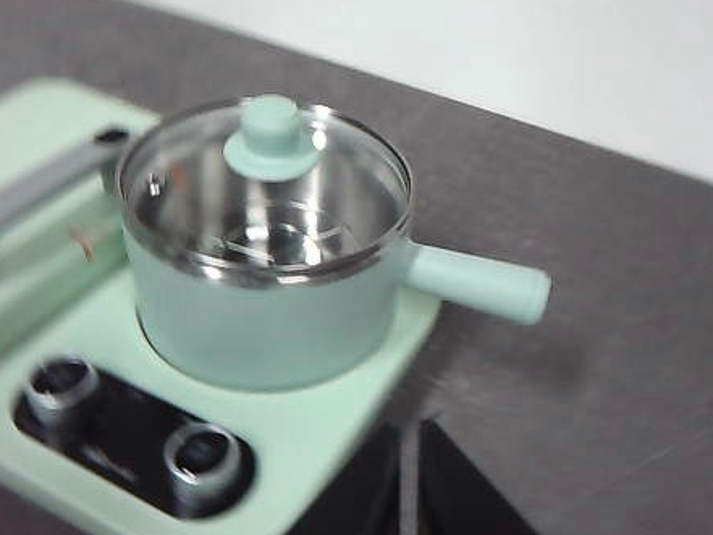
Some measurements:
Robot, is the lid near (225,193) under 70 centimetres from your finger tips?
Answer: Yes.
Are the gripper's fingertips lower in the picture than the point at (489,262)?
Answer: Yes.
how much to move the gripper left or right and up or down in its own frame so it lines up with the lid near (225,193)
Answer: Left by 10.8 centimetres, down by 4.2 centimetres.
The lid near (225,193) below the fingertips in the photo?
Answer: No.
